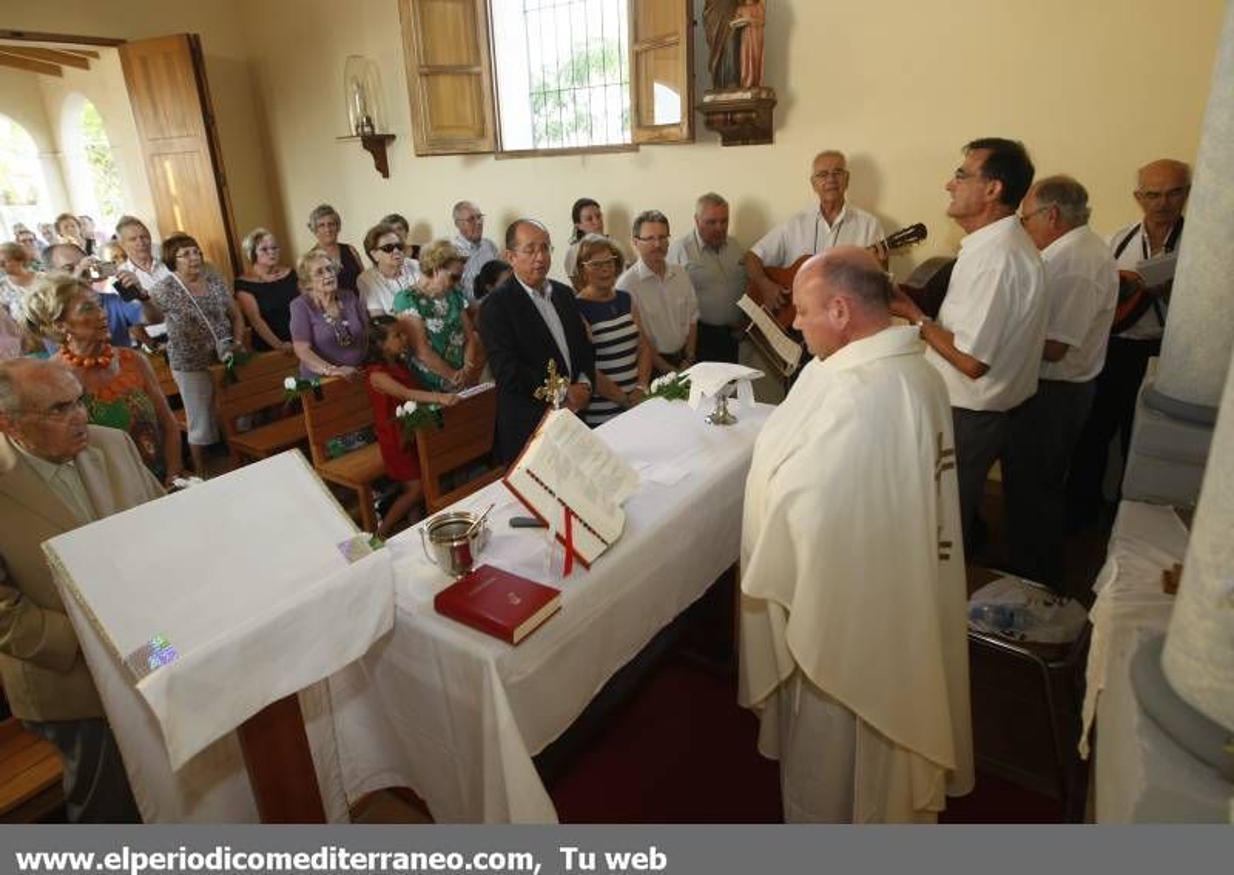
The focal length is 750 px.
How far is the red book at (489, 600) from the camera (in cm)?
182.6
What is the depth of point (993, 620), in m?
3.113
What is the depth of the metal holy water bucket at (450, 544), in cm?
202.0
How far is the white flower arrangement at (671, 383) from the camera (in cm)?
336.9
